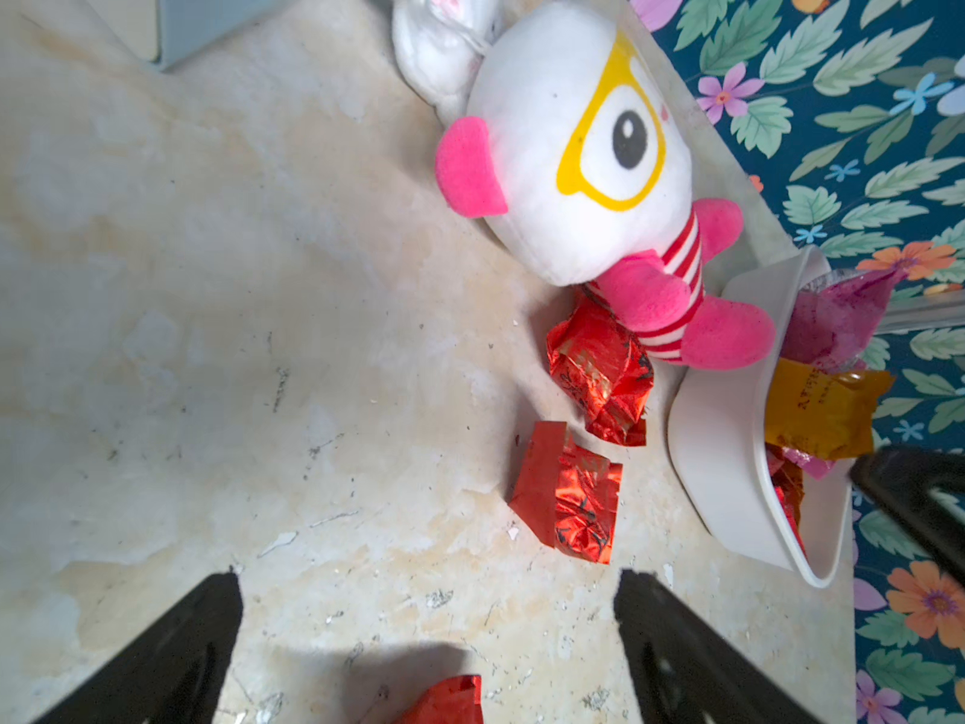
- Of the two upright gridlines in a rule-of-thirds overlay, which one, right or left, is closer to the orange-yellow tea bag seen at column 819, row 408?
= right
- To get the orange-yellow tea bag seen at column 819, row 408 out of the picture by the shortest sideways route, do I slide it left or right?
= right
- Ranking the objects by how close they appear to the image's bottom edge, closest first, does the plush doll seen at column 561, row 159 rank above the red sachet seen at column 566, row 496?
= no
